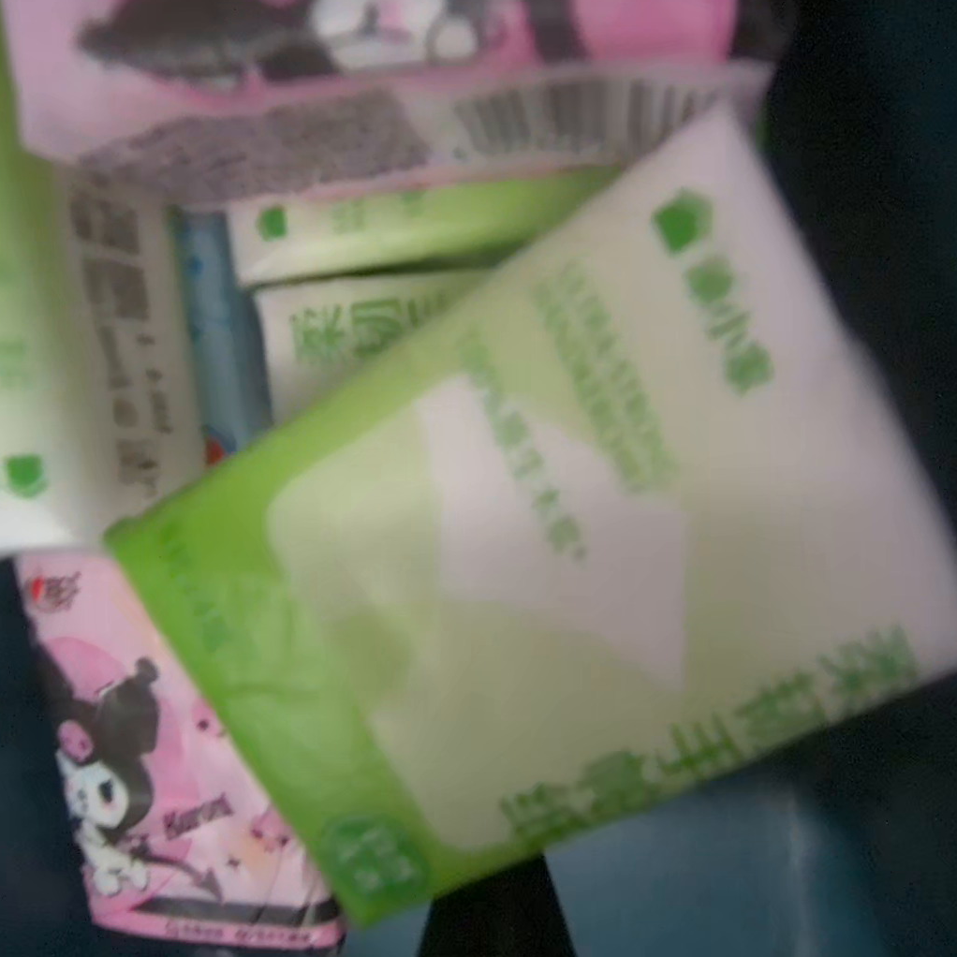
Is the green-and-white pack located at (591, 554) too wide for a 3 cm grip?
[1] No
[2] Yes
[2] Yes
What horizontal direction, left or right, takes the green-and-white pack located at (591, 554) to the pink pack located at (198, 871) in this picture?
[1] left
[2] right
[1] left
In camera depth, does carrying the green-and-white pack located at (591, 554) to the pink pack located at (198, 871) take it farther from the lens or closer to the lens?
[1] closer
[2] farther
[2] farther
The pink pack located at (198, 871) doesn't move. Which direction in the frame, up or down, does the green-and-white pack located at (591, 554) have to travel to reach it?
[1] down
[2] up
[1] down
